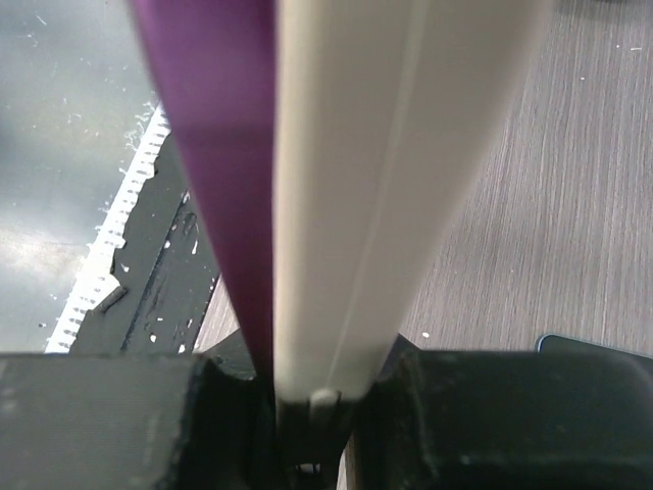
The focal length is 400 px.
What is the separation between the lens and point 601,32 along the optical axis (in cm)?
41.2

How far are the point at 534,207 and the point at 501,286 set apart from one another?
3.21 inches

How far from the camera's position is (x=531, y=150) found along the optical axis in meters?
0.380

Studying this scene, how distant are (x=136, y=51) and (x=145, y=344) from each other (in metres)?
0.317

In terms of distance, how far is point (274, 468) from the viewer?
0.256ft

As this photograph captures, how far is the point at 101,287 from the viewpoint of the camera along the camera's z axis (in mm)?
364

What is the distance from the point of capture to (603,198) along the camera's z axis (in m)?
0.362

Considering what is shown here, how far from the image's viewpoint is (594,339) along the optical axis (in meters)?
0.329

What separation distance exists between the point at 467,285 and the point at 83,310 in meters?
0.345

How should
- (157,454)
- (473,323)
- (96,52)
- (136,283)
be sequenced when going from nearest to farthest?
1. (157,454)
2. (473,323)
3. (136,283)
4. (96,52)

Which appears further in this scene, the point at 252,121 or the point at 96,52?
the point at 96,52

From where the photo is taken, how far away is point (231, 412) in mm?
49

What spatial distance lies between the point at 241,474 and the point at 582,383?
4.7 cm

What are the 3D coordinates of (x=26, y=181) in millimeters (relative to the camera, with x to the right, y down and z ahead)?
(-306, -64, 400)

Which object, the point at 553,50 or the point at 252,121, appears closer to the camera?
the point at 252,121

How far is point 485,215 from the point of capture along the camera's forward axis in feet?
1.196

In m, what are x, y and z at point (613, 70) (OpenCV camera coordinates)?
(0.288, -0.175, 0.398)
